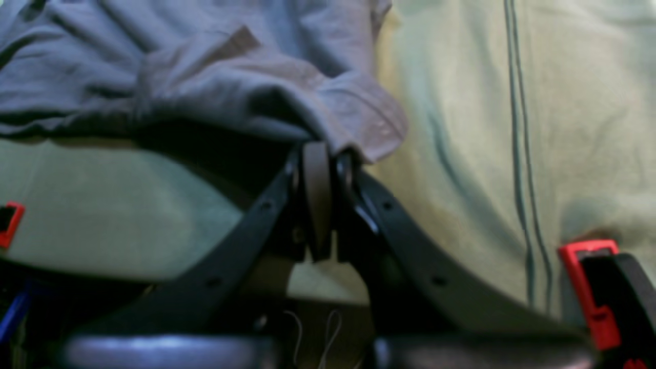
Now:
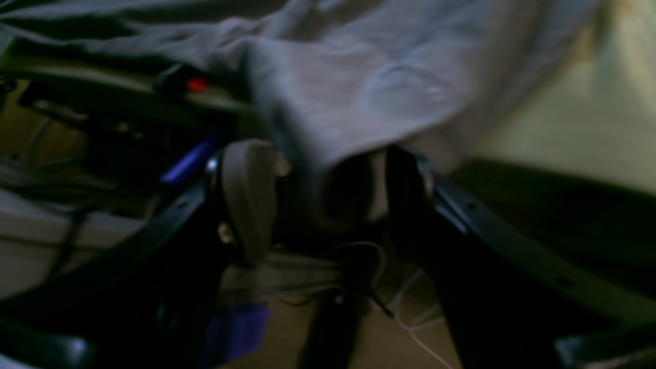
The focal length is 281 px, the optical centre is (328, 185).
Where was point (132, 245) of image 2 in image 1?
on the gripper
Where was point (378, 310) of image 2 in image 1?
out of view
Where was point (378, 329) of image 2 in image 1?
out of view
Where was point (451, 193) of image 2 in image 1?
on the gripper
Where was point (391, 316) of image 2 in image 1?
out of view
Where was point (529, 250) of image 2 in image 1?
on the gripper
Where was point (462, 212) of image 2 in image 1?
on the gripper
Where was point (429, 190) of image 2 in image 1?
on the gripper
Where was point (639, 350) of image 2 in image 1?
on the gripper
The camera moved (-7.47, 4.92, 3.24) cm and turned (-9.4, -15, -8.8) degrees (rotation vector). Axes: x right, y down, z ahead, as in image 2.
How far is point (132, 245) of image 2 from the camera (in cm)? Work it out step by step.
In image 1: it moves with the camera, so can't triangulate
Depth by eye: about 6.5 cm
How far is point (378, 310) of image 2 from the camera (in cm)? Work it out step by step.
In image 1: out of view, so can't triangulate
Depth by eye: about 78.6 cm
